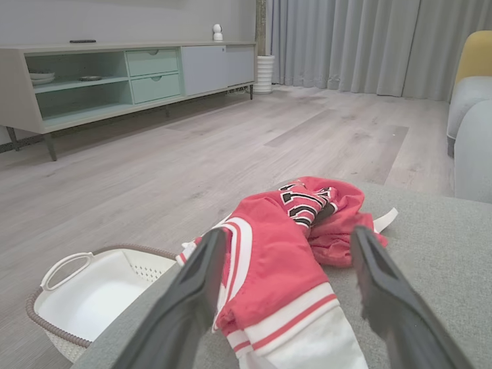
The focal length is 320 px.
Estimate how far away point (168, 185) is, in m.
1.371
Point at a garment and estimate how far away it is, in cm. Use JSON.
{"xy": [281, 322], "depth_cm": 18.9}
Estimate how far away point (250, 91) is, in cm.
316.0
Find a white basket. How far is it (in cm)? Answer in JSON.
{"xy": [73, 308], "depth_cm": 62.9}
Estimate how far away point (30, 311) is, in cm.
55.3
